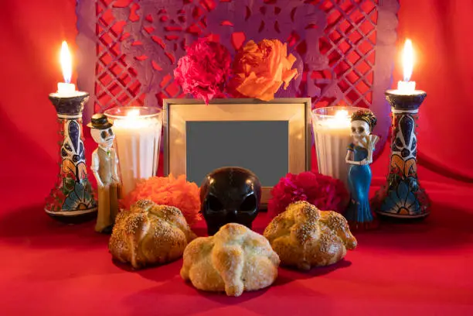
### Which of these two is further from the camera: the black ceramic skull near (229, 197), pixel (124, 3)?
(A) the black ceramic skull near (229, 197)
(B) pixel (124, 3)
B

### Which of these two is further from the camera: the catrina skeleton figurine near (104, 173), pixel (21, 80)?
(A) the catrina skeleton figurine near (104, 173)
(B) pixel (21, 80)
B

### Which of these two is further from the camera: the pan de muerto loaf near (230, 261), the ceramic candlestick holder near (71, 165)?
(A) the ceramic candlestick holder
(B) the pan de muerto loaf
A

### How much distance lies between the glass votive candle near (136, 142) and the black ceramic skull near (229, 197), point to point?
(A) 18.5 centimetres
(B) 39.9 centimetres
A

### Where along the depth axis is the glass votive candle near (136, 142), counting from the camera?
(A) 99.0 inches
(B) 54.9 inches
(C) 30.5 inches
B

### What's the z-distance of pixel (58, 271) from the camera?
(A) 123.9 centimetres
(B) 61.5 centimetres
A

